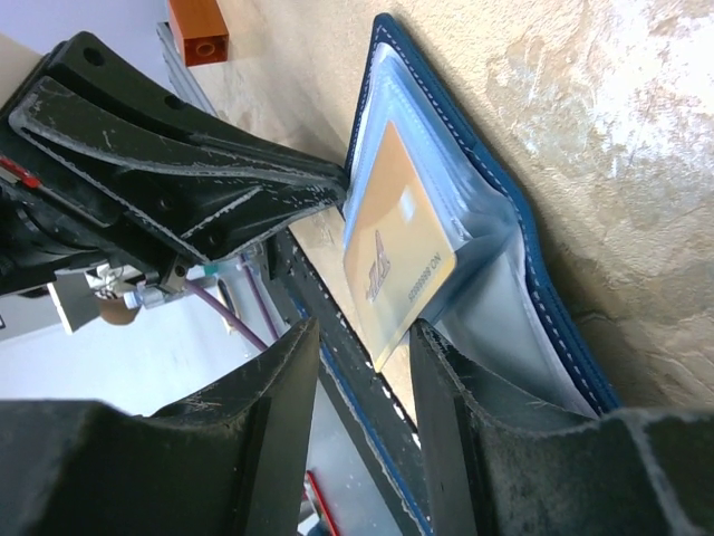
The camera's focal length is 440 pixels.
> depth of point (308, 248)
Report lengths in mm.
around 307 mm
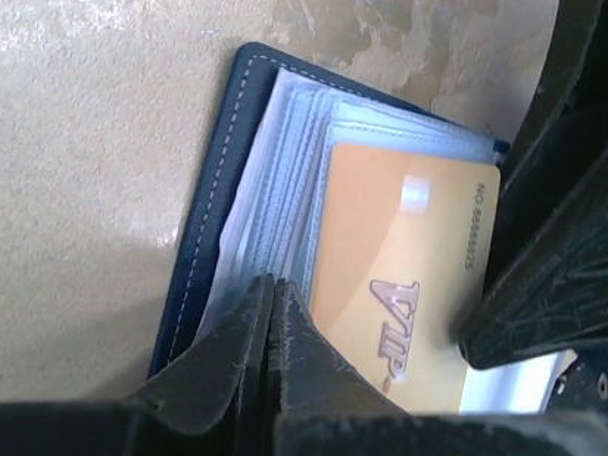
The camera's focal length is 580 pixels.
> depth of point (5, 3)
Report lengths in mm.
around 114 mm
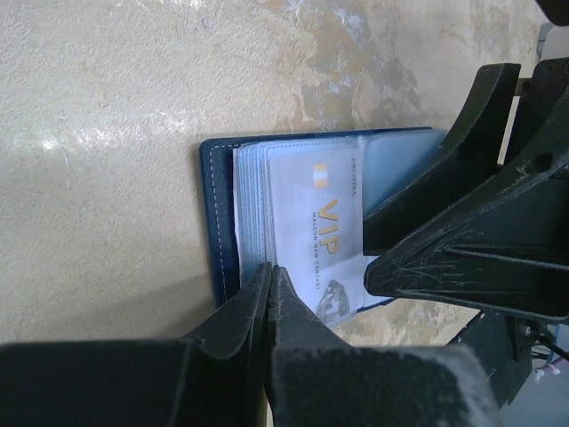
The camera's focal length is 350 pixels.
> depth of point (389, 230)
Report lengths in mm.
around 182 mm
